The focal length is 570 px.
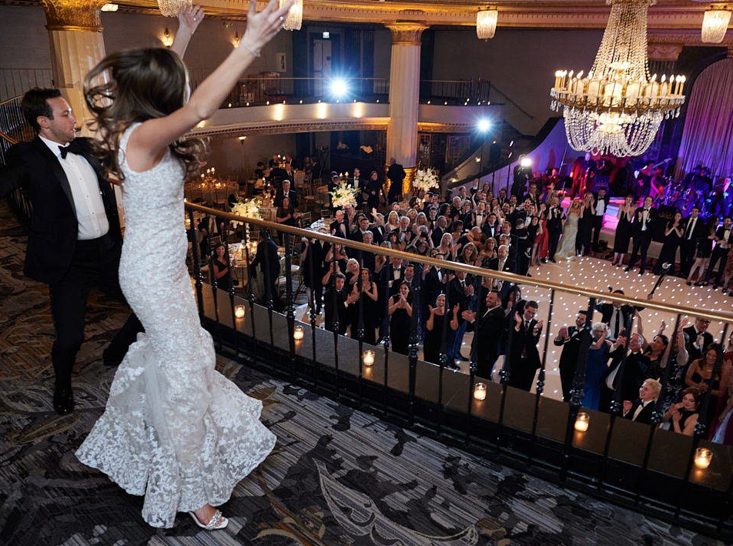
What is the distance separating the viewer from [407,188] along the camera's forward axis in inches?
613

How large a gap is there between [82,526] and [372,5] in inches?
493

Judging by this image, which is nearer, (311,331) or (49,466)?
(49,466)

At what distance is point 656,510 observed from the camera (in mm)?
2603

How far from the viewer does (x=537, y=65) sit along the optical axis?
19.7 meters

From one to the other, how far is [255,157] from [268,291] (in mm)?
18338

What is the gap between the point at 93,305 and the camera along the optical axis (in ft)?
13.4

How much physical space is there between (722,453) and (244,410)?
92.4 inches

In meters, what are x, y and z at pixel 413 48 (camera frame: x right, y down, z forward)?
(1.25, -5.92, 14.86)

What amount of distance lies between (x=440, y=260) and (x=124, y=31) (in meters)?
17.7

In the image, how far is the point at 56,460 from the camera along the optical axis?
8.72 ft

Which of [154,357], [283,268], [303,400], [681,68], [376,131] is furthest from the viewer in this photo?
[376,131]

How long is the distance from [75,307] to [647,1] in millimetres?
6906

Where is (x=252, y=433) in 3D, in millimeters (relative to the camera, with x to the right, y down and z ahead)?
(-507, 716, 2577)

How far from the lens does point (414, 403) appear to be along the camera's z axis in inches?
125

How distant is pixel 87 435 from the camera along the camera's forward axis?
2.76 meters

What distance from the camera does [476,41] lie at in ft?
68.7

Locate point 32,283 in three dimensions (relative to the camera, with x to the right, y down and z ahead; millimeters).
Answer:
(-2525, 80, 4379)

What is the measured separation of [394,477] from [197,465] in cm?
93

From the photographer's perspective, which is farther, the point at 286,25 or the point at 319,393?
the point at 286,25

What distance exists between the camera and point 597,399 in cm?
526

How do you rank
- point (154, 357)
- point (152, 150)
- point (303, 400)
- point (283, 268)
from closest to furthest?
point (152, 150) < point (154, 357) < point (303, 400) < point (283, 268)

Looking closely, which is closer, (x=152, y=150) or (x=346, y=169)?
(x=152, y=150)
